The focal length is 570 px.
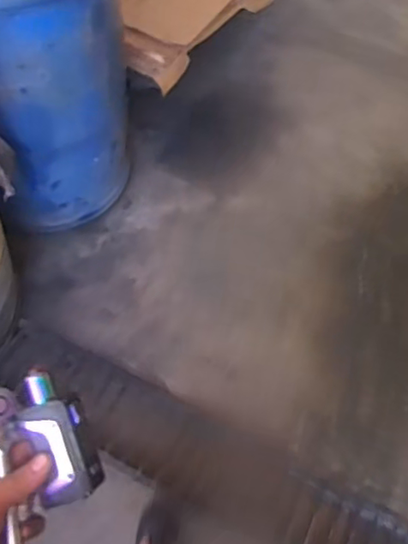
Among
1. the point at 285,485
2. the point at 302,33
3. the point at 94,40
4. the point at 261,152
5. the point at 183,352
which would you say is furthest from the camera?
the point at 302,33

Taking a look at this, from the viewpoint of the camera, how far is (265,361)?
1731 millimetres

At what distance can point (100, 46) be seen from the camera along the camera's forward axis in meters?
1.407

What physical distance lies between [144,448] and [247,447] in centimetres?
28.5

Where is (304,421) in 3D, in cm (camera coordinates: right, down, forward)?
(28.9, 42.2, 164.0)

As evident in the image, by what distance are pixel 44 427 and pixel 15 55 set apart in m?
1.015

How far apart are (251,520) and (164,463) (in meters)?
0.276

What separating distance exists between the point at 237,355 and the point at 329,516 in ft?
1.642

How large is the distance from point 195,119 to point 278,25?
73.7cm

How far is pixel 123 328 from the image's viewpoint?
5.929 ft

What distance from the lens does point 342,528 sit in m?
1.535

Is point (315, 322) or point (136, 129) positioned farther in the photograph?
point (136, 129)

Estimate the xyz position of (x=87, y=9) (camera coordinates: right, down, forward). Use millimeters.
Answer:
(-275, -617, 1298)

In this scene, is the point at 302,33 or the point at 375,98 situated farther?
the point at 302,33

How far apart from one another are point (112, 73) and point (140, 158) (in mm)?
614

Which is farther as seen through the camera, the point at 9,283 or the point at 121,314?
the point at 121,314

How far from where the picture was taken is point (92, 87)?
1473 mm

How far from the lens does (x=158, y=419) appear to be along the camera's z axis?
1.674 m

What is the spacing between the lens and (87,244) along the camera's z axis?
1.892 m

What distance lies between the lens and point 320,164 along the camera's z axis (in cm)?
210.1

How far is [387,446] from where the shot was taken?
5.403 feet

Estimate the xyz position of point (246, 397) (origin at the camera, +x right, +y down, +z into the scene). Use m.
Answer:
(0.126, 0.363, 1.684)

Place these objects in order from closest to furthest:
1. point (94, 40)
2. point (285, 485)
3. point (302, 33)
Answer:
point (94, 40) < point (285, 485) < point (302, 33)
